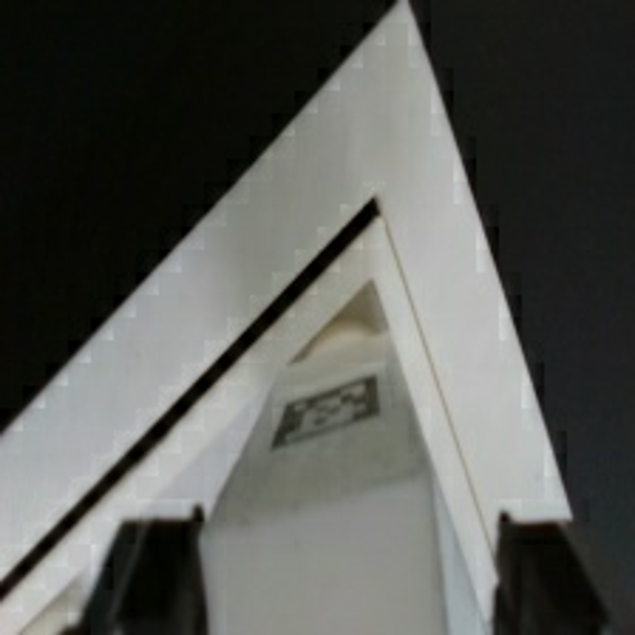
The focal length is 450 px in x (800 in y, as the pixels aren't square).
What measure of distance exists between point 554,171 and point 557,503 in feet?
0.184

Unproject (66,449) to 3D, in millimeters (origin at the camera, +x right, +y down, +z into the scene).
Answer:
(-71, 21, 125)

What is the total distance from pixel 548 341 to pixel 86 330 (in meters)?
0.148

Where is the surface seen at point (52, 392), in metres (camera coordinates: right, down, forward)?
(-0.074, 0.012, 0.123)

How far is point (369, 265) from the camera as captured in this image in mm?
116

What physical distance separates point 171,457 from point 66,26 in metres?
0.085

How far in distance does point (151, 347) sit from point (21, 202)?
0.065m

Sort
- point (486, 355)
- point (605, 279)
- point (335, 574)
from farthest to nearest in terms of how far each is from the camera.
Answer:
point (605, 279) > point (486, 355) > point (335, 574)

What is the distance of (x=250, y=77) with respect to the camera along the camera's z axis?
0.458 ft

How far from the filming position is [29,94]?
0.145 metres

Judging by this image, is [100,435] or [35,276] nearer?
[100,435]

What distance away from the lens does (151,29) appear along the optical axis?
0.462 feet

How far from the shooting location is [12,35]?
0.473ft

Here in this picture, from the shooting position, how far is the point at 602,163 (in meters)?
0.135

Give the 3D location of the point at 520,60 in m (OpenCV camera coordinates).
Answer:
(0.059, -0.042, 0.134)

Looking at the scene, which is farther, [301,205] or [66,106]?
[66,106]

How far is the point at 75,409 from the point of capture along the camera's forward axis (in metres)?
0.123

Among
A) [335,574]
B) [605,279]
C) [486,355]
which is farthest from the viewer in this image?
[605,279]

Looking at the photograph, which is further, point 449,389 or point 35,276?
point 35,276

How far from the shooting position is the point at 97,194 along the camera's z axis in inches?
5.73

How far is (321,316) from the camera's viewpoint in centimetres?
11.8

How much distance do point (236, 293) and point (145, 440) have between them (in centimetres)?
3.7

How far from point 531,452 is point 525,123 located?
0.185 feet
